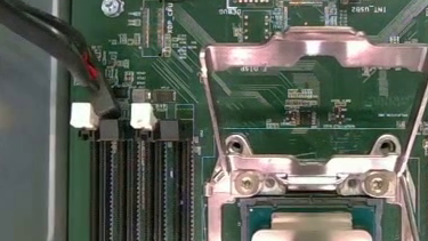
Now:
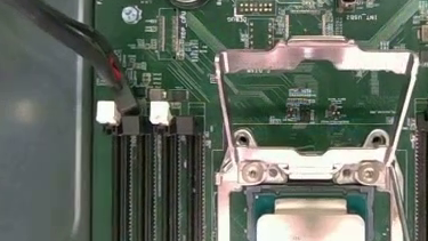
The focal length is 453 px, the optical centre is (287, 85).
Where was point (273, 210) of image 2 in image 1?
[269, 225]
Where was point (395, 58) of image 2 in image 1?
[410, 53]
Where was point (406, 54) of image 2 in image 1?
[423, 48]
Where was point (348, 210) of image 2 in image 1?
[354, 225]
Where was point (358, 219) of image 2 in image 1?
[365, 235]
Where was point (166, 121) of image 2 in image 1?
[148, 125]
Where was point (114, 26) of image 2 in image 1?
[93, 20]
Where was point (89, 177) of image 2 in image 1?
[65, 187]
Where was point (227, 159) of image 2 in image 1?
[218, 167]
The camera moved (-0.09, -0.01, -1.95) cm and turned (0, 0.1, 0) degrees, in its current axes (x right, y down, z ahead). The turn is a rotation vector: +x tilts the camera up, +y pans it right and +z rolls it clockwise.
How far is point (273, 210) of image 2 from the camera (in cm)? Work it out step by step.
In image 1: (269, 225)
Lens distortion: small
Without the rotation = (269, 225) rotated by (0, -0.1, 0) degrees = (268, 225)
Shift in y = 225 - 210 = 15 px
Pixels from centre = 225 - 85 = 140 px
Depth = (focal length * move down - pixels from centre * move ahead) / shift = (453 * (-0.01) - 140 * (-1.95)) / 15 = (-4.53 - (-273)) / 15 = 268.47 / 15 = 17.9 cm
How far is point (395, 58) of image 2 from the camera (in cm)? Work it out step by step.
In image 1: (410, 53)
Lens distortion: small
Without the rotation = (410, 53) rotated by (0, -0.1, 0) degrees = (409, 53)
Shift in x = 409 - 395 = 14 px
Pixels from centre = 409 - 287 = 122 px
Depth = (focal length * move right - pixels from centre * move ahead) / shift = (453 * (-0.09) - 122 * (-1.95)) / 14 = (-40.77 - (-237.9)) / 14 = 197.13 / 14 = 14.1 cm
